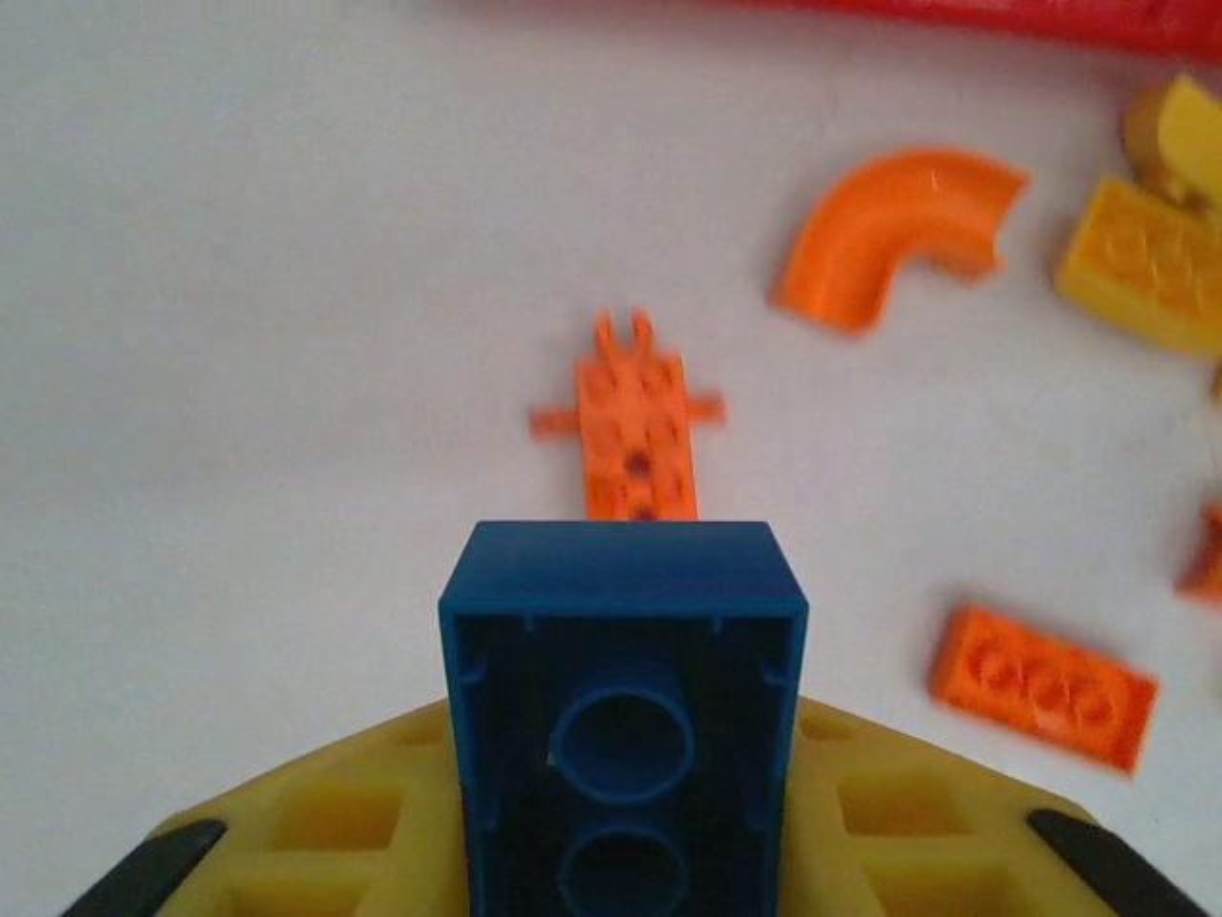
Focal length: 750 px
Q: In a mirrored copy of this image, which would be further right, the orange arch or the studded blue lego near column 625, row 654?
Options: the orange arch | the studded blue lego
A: the studded blue lego
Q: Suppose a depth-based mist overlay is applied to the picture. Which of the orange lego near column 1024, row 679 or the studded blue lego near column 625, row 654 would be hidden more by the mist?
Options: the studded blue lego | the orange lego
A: the orange lego
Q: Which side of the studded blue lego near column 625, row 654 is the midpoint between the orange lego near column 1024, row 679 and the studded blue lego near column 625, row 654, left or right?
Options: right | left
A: right
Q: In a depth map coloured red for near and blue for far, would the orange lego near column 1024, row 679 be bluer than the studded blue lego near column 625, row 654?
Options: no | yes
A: yes
